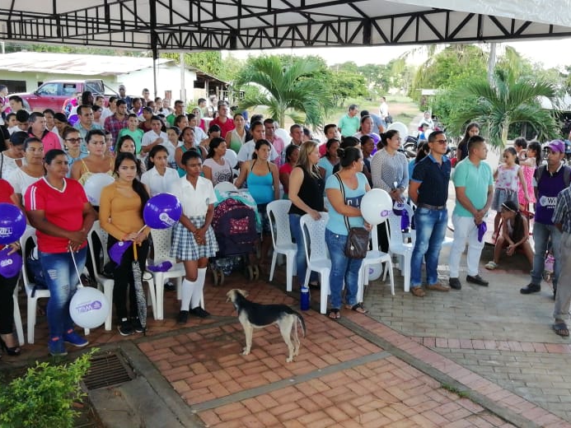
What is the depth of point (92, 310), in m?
4.125
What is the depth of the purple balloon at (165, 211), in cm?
440.6
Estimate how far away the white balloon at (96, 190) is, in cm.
485.5
